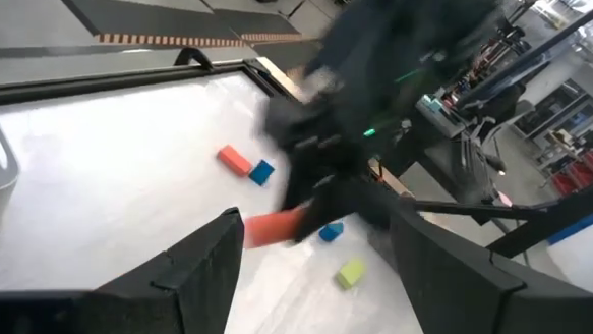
<question>Of the spot at x=109, y=204 and the spot at x=532, y=212, which sits deeper in the scene?</question>
<answer>the spot at x=532, y=212</answer>
<question>Depth of the spot at x=228, y=258 from the viewer?</question>
<answer>3.4 inches</answer>
<question>Is the spot at x=78, y=108 more remote from the camera than the spot at x=217, y=14? Write 1 for yes and 0 for no.</question>
<answer>0</answer>
<question>How far are the spot at x=559, y=141 and the spot at x=109, y=204 from each other?</question>
<answer>220.1 inches</answer>
<question>Pick the nearer of the spot at x=100, y=236 and the spot at x=559, y=141.</question>
<answer>the spot at x=100, y=236</answer>
